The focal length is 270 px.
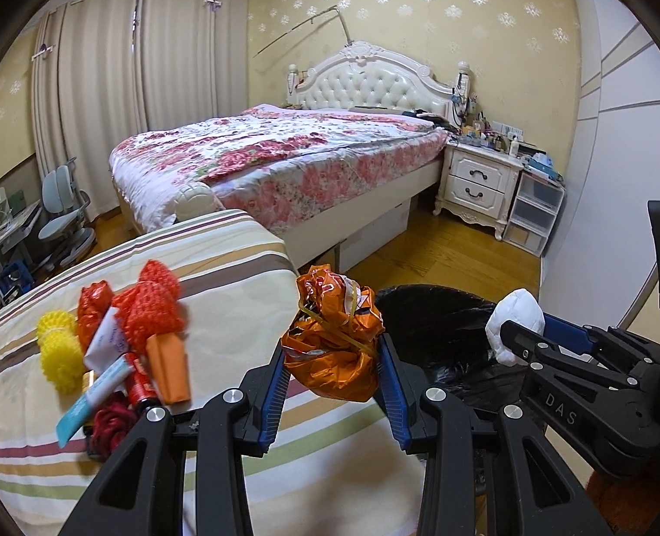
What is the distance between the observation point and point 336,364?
102 mm

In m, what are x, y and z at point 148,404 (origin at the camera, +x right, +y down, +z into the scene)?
(-0.117, 0.086, 0.125)

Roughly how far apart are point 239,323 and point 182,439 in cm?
15.2

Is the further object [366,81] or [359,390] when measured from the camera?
[366,81]

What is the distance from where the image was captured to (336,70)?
2017 millimetres

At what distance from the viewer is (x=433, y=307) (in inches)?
13.81

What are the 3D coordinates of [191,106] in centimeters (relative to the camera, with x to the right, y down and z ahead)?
(-146.8, -172.9, 216.9)

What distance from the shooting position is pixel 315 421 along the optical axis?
5.73 inches

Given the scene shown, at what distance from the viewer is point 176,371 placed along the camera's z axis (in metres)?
0.154

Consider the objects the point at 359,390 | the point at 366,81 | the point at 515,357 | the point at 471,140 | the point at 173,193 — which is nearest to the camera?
the point at 359,390

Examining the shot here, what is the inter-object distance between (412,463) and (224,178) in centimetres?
64.2

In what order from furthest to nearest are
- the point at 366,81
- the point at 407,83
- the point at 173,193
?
1. the point at 366,81
2. the point at 407,83
3. the point at 173,193

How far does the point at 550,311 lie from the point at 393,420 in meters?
1.159

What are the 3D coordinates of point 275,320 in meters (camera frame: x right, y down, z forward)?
(-0.045, 0.043, 0.213)

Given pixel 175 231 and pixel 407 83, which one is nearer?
pixel 175 231

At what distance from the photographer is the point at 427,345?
14.64 inches

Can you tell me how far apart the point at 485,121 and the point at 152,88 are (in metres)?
2.961

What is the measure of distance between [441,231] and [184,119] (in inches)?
105.61

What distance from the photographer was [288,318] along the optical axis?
214 millimetres

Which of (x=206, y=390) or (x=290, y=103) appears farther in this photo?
(x=290, y=103)

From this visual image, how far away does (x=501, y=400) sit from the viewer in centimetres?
25.0

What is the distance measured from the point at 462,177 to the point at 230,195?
4.923 ft

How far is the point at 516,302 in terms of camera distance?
156mm
